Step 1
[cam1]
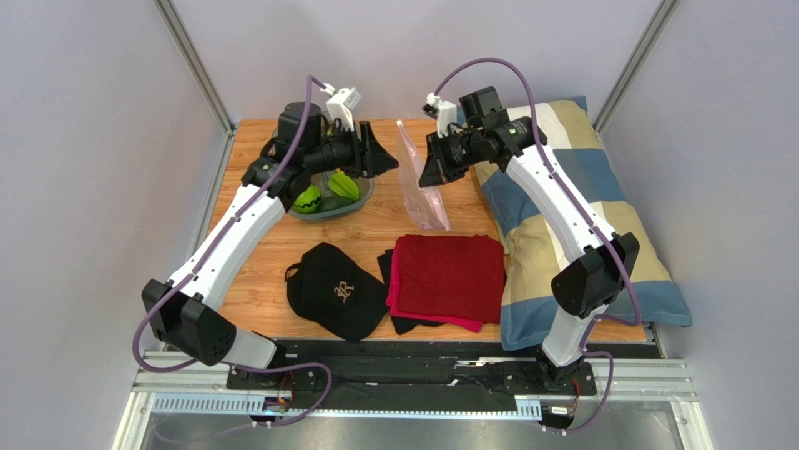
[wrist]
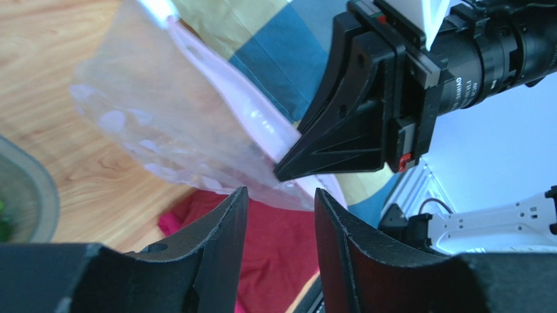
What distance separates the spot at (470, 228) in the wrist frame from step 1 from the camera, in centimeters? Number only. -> 44.3
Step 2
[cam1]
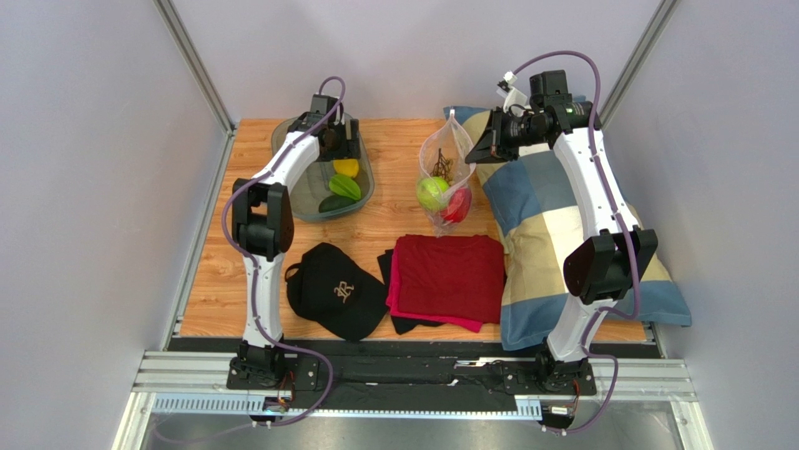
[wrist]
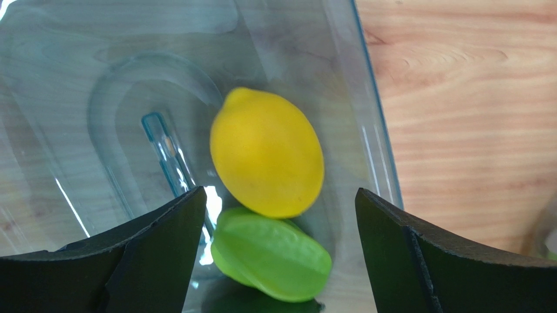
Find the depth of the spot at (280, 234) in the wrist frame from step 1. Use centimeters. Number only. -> 45.9
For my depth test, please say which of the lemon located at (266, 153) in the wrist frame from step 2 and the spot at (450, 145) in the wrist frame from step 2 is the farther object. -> spot at (450, 145) in the wrist frame from step 2
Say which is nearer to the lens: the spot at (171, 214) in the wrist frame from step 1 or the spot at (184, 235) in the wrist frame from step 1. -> spot at (184, 235) in the wrist frame from step 1
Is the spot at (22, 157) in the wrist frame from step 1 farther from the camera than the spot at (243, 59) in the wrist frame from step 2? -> Yes.
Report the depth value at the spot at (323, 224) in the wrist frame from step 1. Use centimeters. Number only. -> 10.9
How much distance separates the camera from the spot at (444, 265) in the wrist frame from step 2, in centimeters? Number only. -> 6.8
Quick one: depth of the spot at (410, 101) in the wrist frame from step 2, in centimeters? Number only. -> 23.0
